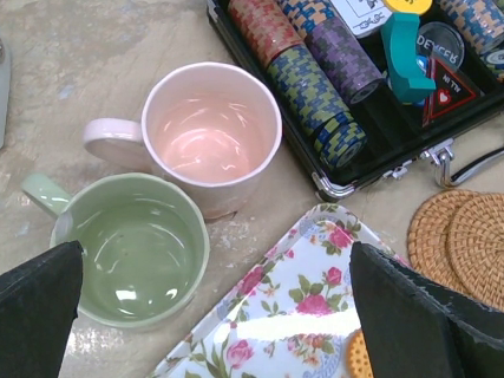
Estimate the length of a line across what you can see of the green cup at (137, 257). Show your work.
Physical size ≈ 8.7 cm
Endpoints: (102, 180), (166, 318)
Size in the image = √((166 - 102)² + (318 - 180)²) = 152 px
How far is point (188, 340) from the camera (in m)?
0.314
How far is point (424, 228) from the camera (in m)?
0.369
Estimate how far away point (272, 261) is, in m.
0.347
